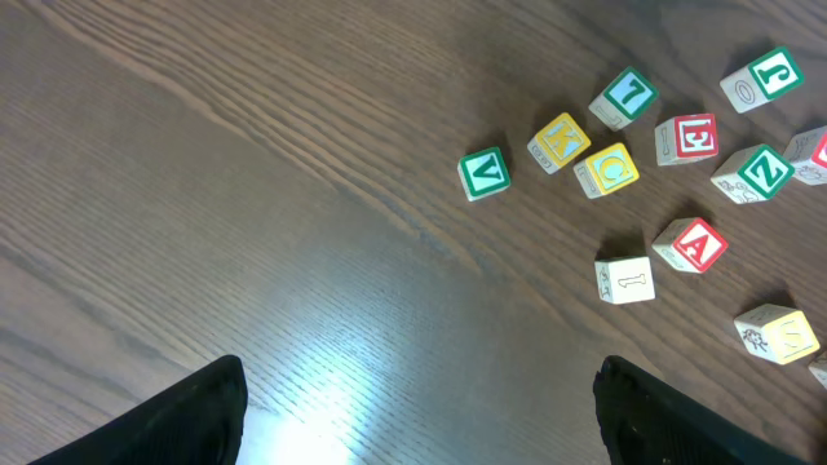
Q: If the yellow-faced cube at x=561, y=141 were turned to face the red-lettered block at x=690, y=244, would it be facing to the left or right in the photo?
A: right
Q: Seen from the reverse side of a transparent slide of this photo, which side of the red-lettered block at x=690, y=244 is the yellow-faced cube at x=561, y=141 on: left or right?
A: right
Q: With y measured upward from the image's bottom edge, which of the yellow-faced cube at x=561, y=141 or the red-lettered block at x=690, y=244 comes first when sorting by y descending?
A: the yellow-faced cube
